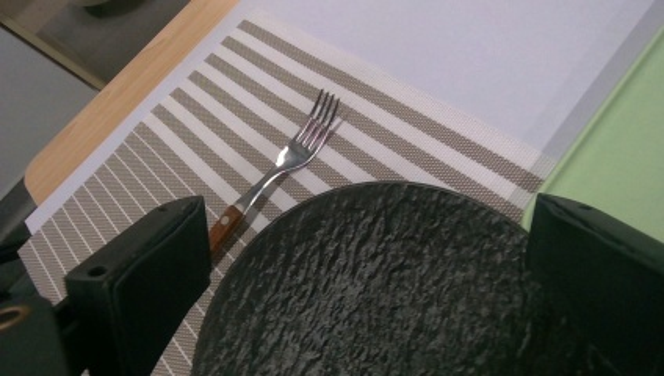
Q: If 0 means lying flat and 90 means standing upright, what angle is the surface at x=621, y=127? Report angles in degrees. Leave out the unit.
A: 4
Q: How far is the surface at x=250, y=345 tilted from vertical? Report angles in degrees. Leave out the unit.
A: 72
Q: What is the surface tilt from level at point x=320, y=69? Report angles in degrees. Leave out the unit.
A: 3
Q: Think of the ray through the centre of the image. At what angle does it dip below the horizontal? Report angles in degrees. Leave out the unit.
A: 62
